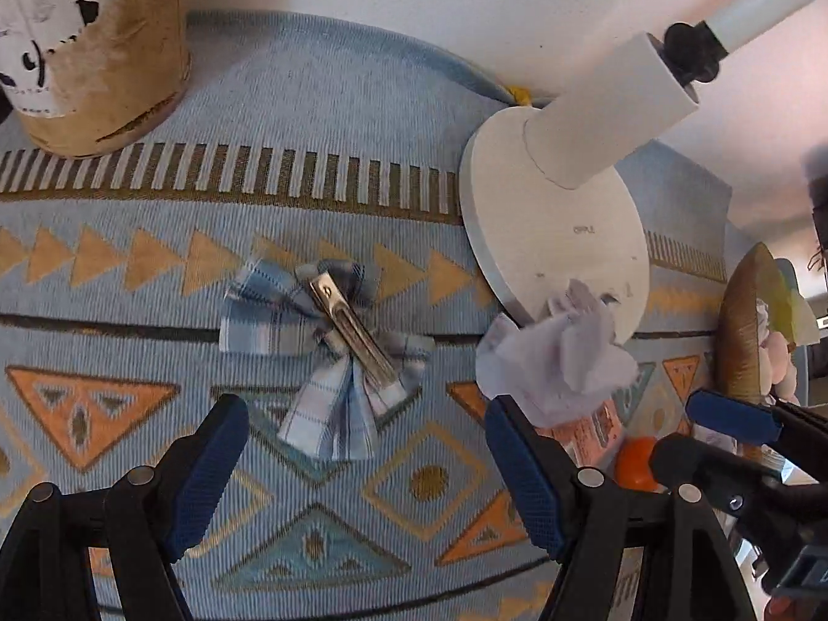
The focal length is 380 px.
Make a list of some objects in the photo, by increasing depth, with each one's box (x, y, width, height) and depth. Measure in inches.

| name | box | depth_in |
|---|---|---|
| crumpled white paper | [476, 280, 162, 148] | 4.9 |
| plaid bow hair clip | [219, 259, 215, 202] | 5.4 |
| orange packet | [536, 399, 87, 68] | 6.2 |
| white lamp base | [459, 107, 190, 236] | 6.9 |

